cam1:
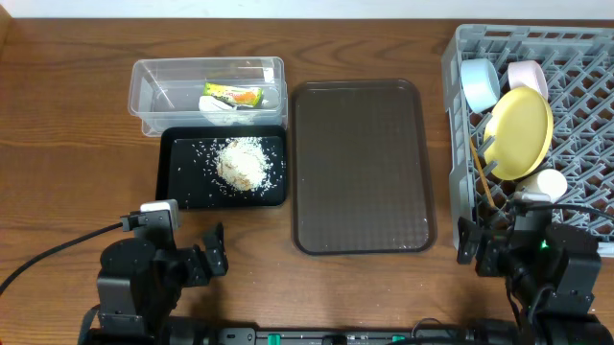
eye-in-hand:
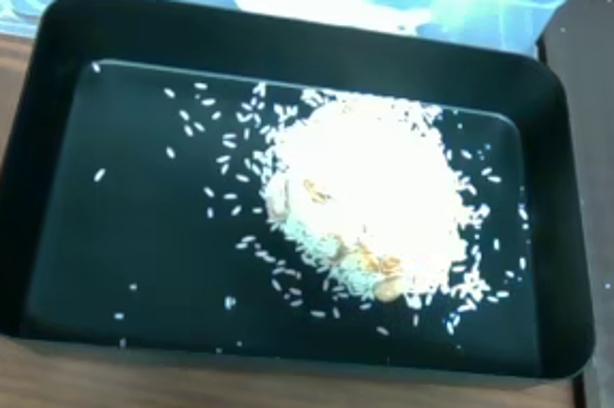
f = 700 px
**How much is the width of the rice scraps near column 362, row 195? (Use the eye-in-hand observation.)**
4.5 inches

